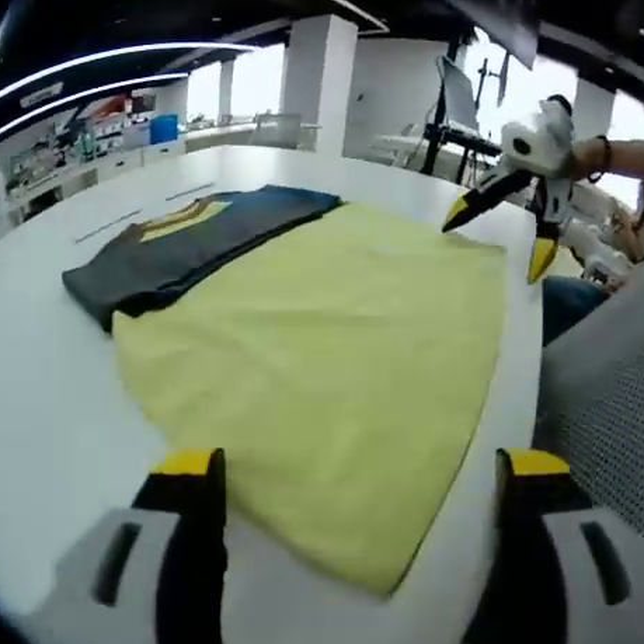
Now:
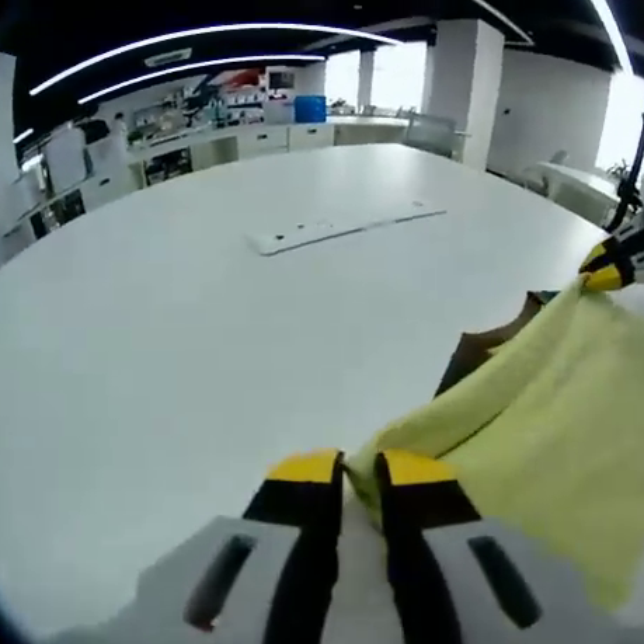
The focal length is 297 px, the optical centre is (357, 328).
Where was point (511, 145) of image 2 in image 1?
[364, 128]
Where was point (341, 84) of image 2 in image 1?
[203, 99]
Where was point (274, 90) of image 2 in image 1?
[136, 115]
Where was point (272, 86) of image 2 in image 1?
[135, 110]
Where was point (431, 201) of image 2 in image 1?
[208, 180]
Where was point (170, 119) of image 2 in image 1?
[42, 161]
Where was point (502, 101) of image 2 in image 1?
[355, 89]
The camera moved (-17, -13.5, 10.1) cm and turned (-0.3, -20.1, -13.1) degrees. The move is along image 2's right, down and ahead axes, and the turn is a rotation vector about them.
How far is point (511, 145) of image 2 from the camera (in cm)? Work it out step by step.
Match in image 1: (364, 128)
Lens distortion: too large to triangulate
Depth by eye ≈ 379.4 cm
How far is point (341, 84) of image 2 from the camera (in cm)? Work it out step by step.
Match in image 1: (203, 99)
Lens distortion: too large to triangulate
Depth by eye ≈ 486.4 cm
